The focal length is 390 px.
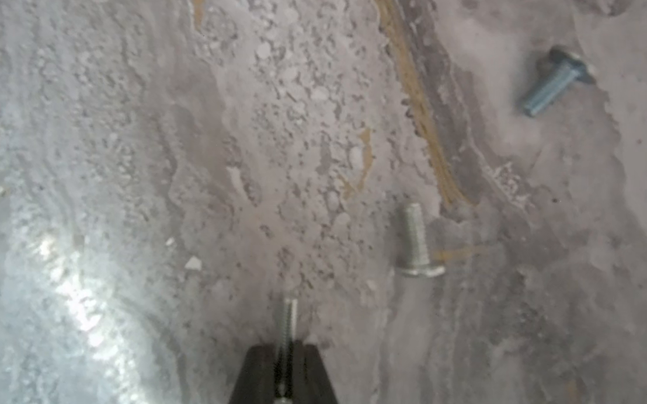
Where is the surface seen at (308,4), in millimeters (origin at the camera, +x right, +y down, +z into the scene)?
(-4, -43, 85)

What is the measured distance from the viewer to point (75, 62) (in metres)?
0.079

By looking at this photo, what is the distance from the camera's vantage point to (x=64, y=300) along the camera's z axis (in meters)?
0.090

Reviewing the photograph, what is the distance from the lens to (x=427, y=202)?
0.101 metres

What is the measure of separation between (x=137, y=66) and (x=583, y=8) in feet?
0.354

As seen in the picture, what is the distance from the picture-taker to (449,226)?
0.104 m

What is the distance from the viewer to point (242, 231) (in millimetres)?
94

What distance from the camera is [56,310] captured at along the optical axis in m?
0.090

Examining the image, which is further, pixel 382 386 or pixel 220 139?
pixel 382 386

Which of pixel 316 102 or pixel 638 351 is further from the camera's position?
pixel 638 351

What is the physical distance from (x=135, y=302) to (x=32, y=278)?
0.024m

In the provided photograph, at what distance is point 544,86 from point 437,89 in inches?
1.05

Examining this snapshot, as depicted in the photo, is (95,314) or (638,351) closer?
(95,314)

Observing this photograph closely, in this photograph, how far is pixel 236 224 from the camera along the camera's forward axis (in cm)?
9.4

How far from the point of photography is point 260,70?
87 millimetres

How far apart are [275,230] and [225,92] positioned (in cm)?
3.3

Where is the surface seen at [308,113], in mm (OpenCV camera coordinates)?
(-4, -20, 91)

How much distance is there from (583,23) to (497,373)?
0.086 m

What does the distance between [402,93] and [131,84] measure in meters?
0.063

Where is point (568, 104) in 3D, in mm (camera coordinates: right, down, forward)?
(61, -24, 102)

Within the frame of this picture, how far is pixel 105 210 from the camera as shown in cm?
8.7
